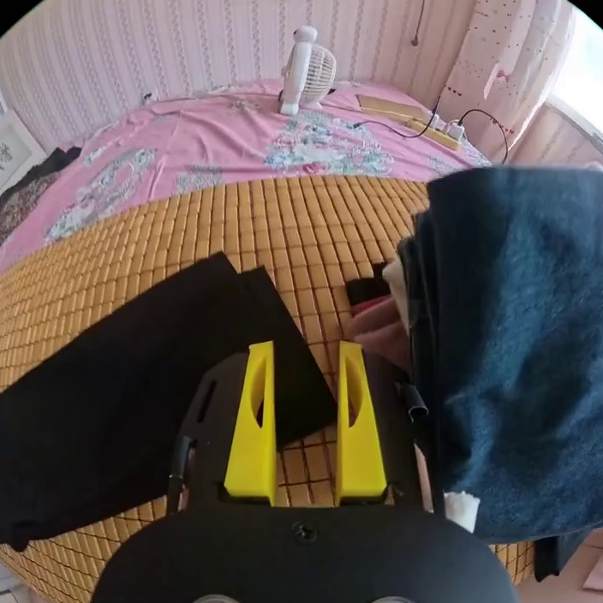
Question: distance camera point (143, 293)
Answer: 33 centimeters

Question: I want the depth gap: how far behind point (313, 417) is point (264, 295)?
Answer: 8 centimeters

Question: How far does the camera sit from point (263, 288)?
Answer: 37 centimeters

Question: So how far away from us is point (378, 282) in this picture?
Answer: 34 centimeters

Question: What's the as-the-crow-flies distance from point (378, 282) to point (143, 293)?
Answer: 36 centimeters

